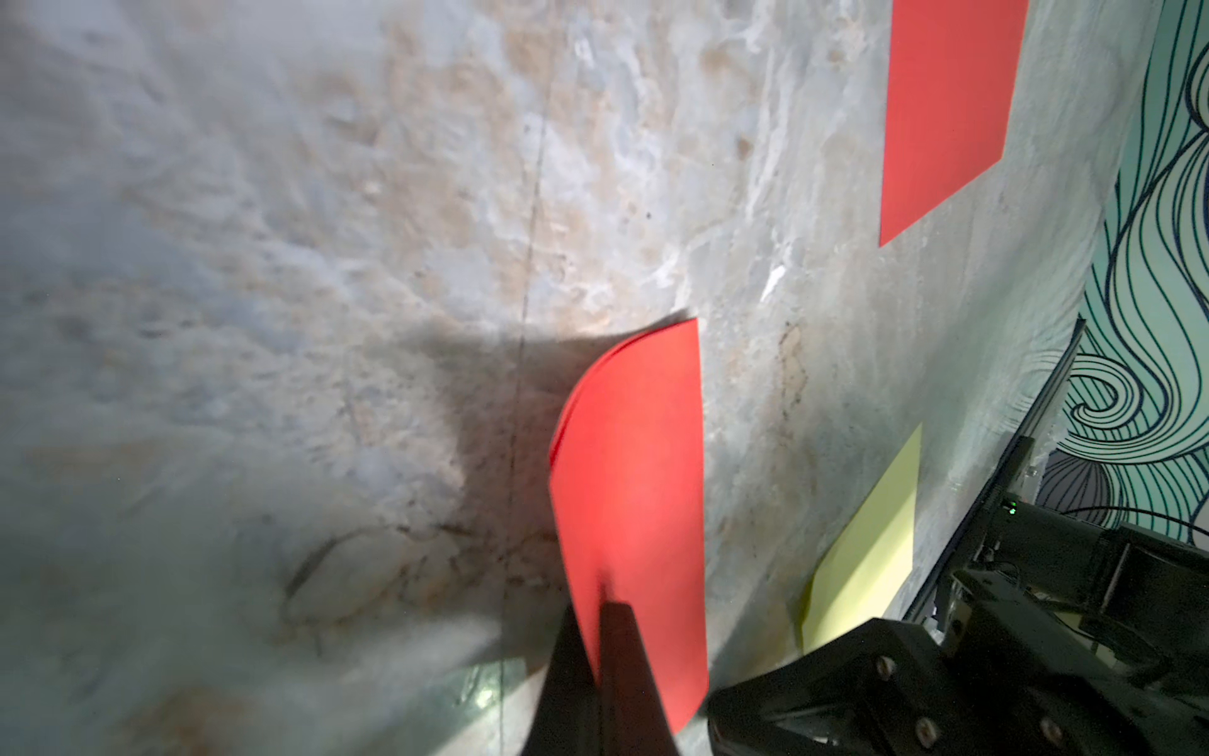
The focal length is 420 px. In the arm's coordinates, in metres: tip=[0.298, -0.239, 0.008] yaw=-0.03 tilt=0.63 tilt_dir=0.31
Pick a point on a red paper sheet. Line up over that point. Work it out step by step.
Red paper sheet: at (627, 458)
Where the gripper would land: (584, 610)
Gap right in the picture ≈ 0.011 m
Gap up in the picture ≈ 0.034 m
Picture right, in the arm's axes = (cos(yaw), sin(yaw)) = (cos(-0.03), sin(-0.03)) = (1.000, -0.030)
Picture up, in the arm's axes = (-sin(yaw), cos(yaw)) = (0.030, 1.000)
Move = gap right × picture right + gap up × picture up = 0.011 × (1.000, -0.030) + 0.034 × (0.030, 1.000) = (0.012, 0.034) m
Target = tip + move = (0.298, -0.239) + (0.012, 0.034) = (0.310, -0.205) m
Distance to move = √(0.012² + 0.034²) = 0.036 m
Lined up before the move (within 0.02 m)? 0.036 ≥ 0.02, so no
